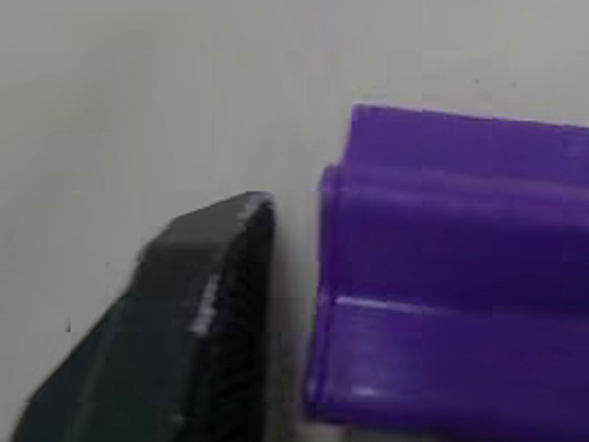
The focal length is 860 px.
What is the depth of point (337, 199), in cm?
8.1
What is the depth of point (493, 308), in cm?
8.3
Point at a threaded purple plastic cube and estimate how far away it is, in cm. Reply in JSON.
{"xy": [491, 245], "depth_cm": 8.0}
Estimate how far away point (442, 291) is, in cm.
8.3
